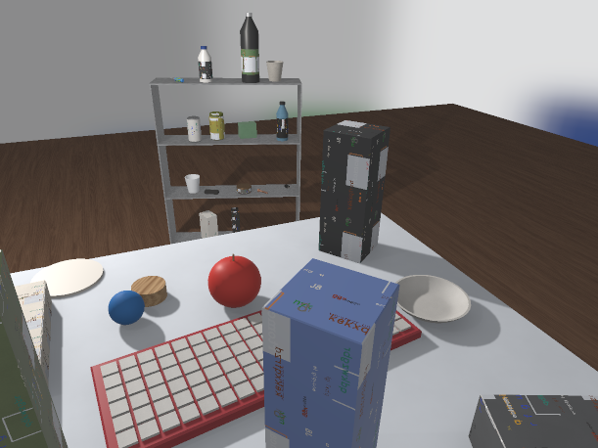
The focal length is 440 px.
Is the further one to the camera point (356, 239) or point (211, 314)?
point (356, 239)

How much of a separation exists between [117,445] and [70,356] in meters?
0.159

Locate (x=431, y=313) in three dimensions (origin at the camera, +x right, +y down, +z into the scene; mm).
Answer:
(174, 118, 583)

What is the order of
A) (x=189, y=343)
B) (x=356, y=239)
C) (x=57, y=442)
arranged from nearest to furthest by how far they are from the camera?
(x=57, y=442), (x=189, y=343), (x=356, y=239)

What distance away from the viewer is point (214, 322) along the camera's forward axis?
0.567 m

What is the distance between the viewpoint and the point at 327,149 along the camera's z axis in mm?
647

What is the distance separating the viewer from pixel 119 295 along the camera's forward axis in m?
0.544

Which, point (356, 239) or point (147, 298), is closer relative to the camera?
point (147, 298)

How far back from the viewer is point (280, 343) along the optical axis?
0.284 m

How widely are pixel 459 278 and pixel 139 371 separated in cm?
46.0

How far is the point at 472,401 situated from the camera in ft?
1.515

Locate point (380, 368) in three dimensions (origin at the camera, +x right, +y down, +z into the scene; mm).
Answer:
(57, 102, 312)

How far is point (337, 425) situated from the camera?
0.288 m

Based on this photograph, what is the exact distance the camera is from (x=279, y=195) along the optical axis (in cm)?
244.3

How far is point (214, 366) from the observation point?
0.477 meters

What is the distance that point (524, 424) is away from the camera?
37.0 cm

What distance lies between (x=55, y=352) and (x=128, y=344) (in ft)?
0.266

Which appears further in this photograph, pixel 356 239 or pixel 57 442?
pixel 356 239

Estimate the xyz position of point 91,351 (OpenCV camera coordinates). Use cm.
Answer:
(-24.2, 14.9, 51.8)

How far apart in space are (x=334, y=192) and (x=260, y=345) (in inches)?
10.50

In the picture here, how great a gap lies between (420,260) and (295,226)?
0.230m

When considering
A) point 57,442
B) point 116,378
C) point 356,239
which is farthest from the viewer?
point 356,239

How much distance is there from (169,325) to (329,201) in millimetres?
292
